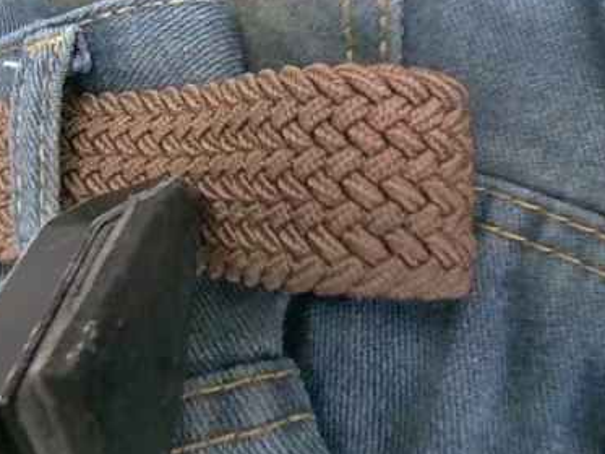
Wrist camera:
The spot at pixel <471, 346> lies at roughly 0.099 m from the camera.
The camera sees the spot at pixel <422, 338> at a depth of 0.102 m.
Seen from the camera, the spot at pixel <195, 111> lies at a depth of 0.101 m.
